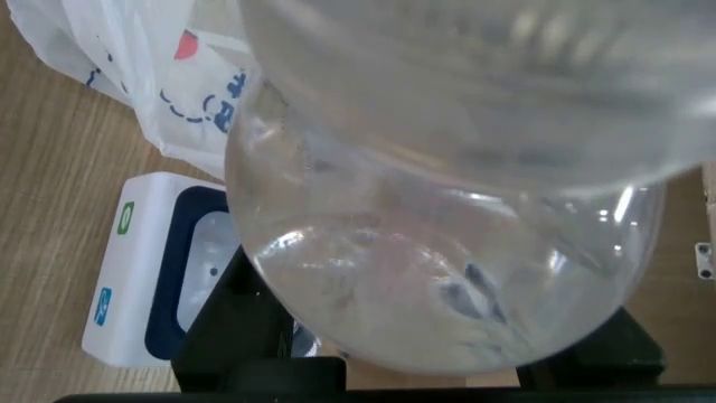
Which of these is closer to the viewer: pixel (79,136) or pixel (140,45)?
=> pixel (140,45)
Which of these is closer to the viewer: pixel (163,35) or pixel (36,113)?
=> pixel (163,35)
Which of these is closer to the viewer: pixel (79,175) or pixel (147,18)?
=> pixel (147,18)
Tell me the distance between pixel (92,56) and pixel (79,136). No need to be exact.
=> about 2 inches
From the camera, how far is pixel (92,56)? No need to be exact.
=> about 8 inches
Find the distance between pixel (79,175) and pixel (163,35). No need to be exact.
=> about 4 inches
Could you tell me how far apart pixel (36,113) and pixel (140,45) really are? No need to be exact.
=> about 4 inches
